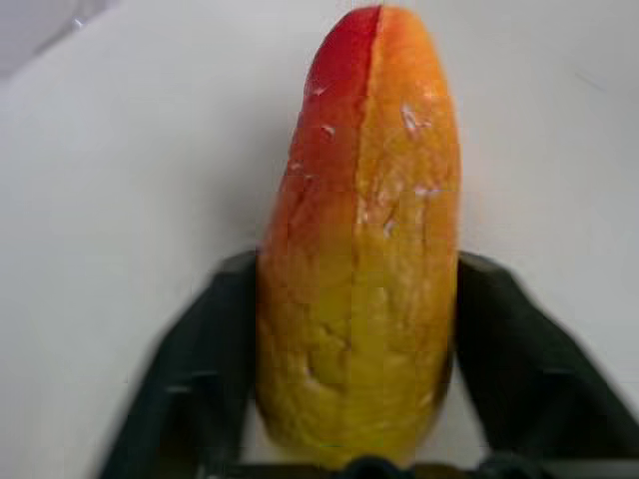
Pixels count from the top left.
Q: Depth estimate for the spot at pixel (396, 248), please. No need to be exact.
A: ~7cm
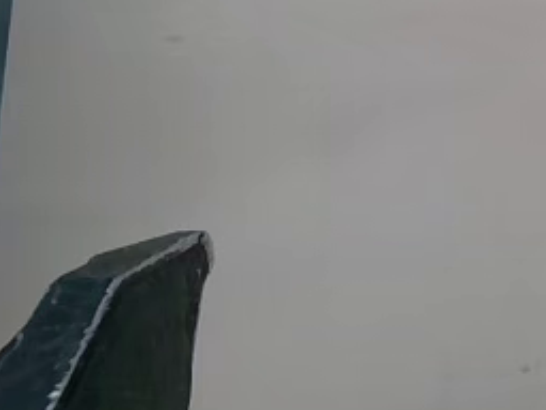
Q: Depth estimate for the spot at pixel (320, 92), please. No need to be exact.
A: ~33cm
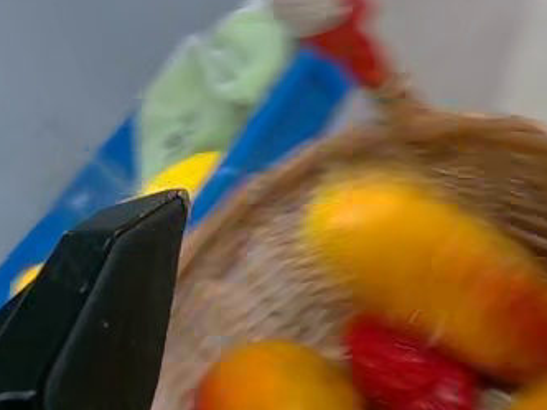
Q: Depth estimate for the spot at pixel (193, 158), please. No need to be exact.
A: ~49cm
